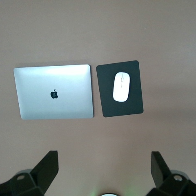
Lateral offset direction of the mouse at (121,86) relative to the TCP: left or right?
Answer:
Right.
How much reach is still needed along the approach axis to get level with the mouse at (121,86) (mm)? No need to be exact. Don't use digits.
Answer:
Four hundred forty millimetres.
